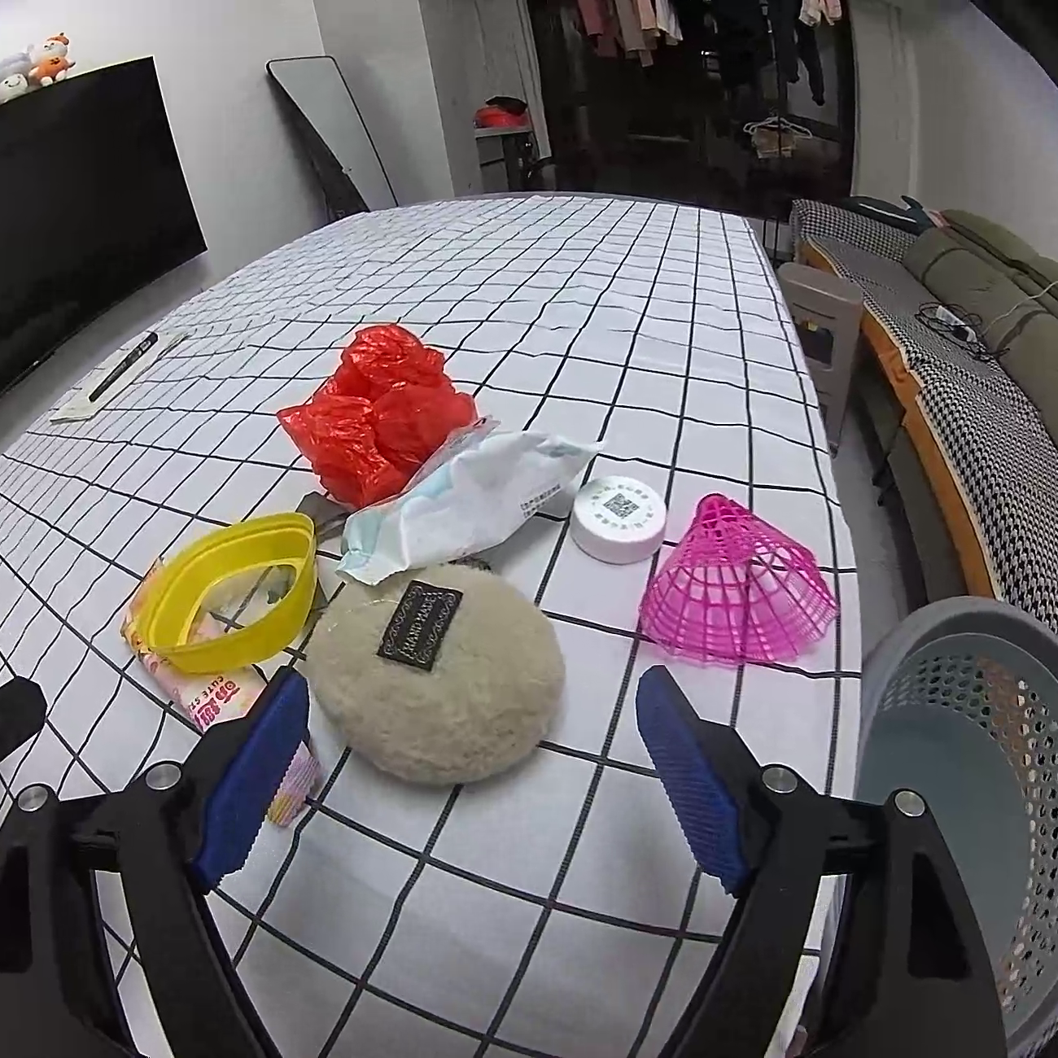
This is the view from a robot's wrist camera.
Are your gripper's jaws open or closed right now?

My gripper's jaws are open.

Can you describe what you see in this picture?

A white table with a black grid pattern holds a crumpled red bag, a crinkled white wrapper, a yellow ring-like object, a fuzzy beige round item, a white lid and a pink mesh cone, with a grey basket, a sofa and a black screen around it.

So how far away from us is the white round lid at 618,519 in this picture? Tell me briefly.

Around 19.0 centimeters.

Tell me the width of the white round lid at 618,519 in the real world. Tell me briefly.

3.8 centimeters or so.

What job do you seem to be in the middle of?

I seem to be clearing odds and ends off a table, perhaps into the grey basket beside it.

